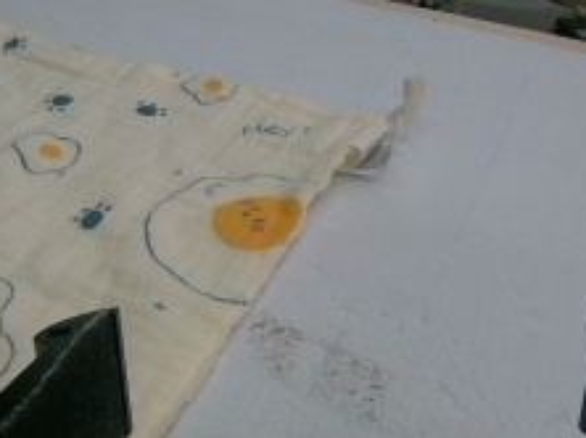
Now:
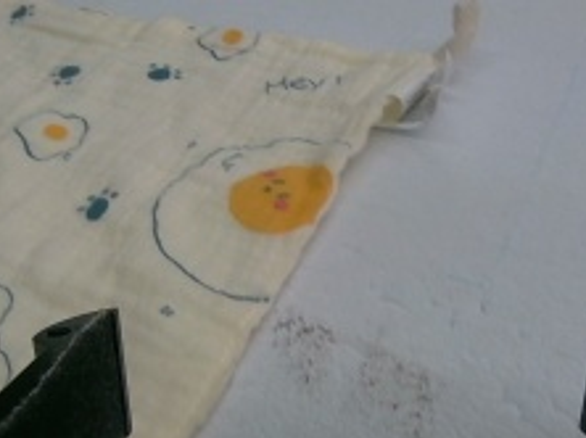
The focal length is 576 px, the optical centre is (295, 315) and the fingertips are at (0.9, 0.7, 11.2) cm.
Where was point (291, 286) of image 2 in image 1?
[265, 294]
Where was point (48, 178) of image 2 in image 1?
[45, 189]
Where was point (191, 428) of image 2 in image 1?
[180, 403]
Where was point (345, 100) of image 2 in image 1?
[312, 147]
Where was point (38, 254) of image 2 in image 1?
[37, 254]
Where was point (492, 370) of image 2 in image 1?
[430, 367]
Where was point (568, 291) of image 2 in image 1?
[491, 311]
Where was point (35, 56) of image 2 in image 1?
[28, 84]
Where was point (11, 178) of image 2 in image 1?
[9, 187]
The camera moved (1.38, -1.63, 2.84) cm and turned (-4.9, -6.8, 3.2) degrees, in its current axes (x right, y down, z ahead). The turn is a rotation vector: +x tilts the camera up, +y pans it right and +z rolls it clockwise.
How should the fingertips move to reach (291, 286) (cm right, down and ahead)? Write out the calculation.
Match in image 1: (265, 294)
Lens distortion: small
Without the rotation = (265, 294) rotated by (4.9, 6.8, -3.2) degrees = (331, 244)
Disparity in y = 244 - 286 = -42 px
Pixels from centre = 244 - 315 = -71 px
Depth = (focal length · move down - pixels from centre · move ahead) / disparity = (576 · (-1.63) - (-71) · 2.84) / (-42) = (-938.88 - (-201.64)) / (-42) = -737.24 / (-42) = 17.6 cm
Right of the camera = (x - centre x) · depth / focal length = (291 - 295) · 17.6 / 576 = -0.1 cm
Down from the camera = (y - centre y) · depth / focal length = (286 - 315) · 17.6 / 576 = -0.9 cm
From the fingertips = (right, down, depth) - fingertips = (-0.1, -0.9, 17.6) - (0.9, 0.7, 11.2) = (-1.0, -1.6, 6.4) cm
If I closed now, would that point be between the fingertips? no
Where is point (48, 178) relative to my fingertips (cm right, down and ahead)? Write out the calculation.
Match in image 1: (45, 189)
Lens distortion: small
Without the rotation = (45, 189) rotated by (4.9, 6.8, -3.2) degrees = (111, 155)
Disparity in x = 111 - 48 = 63 px
Pixels from centre = 111 - 295 = -184 px
Depth = (focal length · move right - pixels from centre · move ahead) / disparity = (576 · 1.38 - (-184) · 2.84) / 63 = (794.88 - (-522.56)) / 63 = 1317.44 / 63 = 20.9 cm
Right of the camera = (x - centre x) · depth / focal length = (48 - 295) · 20.9 / 576 = -9.0 cm
Down from the camera = (y - centre y) · depth / focal length = (178 - 315) · 20.9 / 576 = -5.0 cm
From the fingertips = (right, down, depth) - fingertips = (-9.0, -5.0, 20.9) - (0.9, 0.7, 11.2) = (-9.9, -5.7, 9.7) cm
If I closed now, would that point be between the fingertips? no
